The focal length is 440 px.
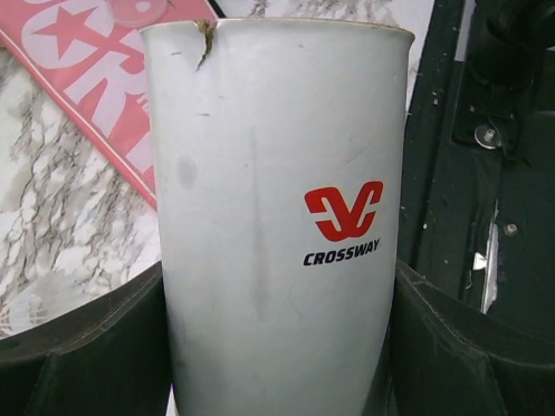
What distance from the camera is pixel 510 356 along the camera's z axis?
66mm

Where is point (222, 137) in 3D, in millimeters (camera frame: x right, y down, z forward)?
(-10, -14, 85)

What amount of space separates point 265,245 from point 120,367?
0.131ft

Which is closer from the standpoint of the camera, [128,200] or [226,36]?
[226,36]

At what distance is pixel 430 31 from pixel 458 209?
0.230m

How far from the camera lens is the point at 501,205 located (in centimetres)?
38.7

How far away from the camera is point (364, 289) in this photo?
0.325ft

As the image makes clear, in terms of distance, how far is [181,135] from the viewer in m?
0.090

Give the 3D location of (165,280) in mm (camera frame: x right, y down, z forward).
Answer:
(-28, 18, 112)

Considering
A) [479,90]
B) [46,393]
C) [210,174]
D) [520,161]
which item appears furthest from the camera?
[479,90]

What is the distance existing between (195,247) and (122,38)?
1.488 ft

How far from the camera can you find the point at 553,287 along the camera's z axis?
0.349 meters

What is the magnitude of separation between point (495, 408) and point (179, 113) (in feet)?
0.246

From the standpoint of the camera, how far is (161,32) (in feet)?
0.285

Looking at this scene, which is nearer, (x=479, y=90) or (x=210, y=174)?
(x=210, y=174)

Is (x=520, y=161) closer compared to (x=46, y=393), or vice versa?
(x=46, y=393)

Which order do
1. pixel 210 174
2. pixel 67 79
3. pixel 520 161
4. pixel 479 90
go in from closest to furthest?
pixel 210 174 < pixel 520 161 < pixel 479 90 < pixel 67 79

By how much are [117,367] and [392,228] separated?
68mm

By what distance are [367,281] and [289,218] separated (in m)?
0.026

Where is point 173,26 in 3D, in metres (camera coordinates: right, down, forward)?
(-0.020, -0.034, 0.084)

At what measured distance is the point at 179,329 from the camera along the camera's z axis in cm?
10.7

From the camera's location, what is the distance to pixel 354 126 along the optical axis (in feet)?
0.283

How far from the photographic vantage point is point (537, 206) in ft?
1.253
